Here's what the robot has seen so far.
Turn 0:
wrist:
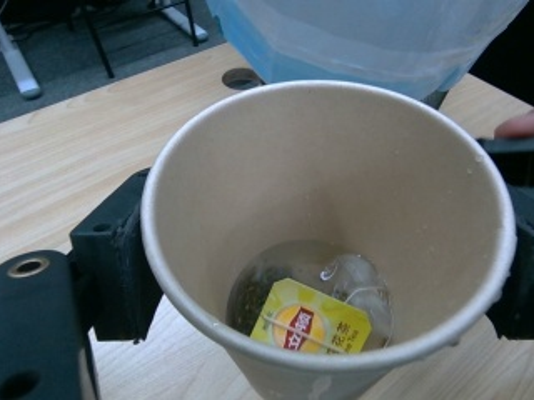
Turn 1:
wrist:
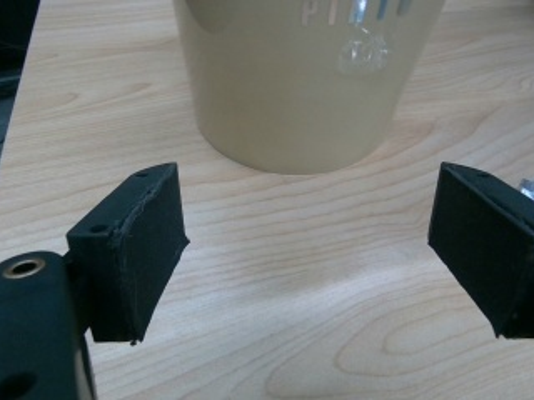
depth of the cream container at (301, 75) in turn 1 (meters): 0.167
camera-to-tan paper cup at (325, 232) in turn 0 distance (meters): 0.123
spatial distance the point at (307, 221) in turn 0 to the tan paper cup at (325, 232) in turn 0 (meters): 0.008
